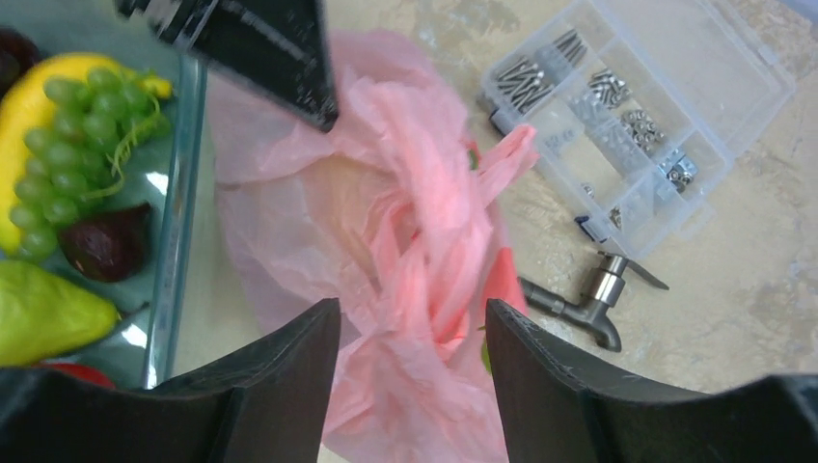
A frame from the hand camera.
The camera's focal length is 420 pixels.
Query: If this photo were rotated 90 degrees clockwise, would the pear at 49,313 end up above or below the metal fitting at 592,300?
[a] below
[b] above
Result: [b] above
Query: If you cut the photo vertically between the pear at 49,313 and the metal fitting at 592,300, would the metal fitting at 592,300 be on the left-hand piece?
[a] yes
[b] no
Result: [b] no
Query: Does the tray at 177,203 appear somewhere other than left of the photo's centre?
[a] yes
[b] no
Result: [b] no
